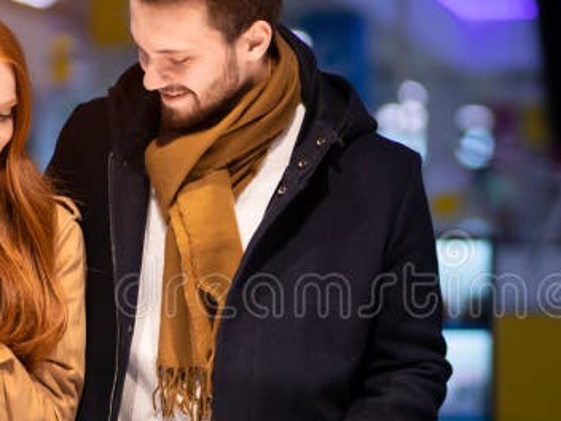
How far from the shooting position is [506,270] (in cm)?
757

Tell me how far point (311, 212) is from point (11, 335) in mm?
522

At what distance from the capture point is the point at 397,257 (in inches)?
105

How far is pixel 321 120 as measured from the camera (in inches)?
105

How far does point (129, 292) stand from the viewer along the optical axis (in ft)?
8.42

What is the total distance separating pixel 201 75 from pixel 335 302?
0.42 meters

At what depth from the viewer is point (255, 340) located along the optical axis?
8.39 ft

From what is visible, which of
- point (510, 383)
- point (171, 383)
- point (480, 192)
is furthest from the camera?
point (480, 192)

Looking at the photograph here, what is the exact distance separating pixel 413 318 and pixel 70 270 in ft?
1.83

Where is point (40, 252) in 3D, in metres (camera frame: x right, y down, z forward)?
(-0.37, 0.07, 2.53)

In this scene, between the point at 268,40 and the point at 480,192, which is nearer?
the point at 268,40

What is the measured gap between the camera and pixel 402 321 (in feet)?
8.57

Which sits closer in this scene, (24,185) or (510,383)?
(24,185)

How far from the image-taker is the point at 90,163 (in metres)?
2.73

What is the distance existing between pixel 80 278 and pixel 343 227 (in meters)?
0.43

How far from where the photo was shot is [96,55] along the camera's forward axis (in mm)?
6416

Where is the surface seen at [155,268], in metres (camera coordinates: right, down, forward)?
(-0.20, 0.09, 2.58)

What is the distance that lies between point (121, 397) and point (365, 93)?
16.7ft

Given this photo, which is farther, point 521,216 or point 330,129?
point 521,216

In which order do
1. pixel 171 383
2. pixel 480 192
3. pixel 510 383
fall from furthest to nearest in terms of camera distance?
pixel 480 192, pixel 510 383, pixel 171 383

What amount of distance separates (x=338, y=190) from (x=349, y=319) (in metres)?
0.22

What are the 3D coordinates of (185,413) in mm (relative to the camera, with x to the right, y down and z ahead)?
(-147, 316, 2505)

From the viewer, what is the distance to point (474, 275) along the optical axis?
674cm
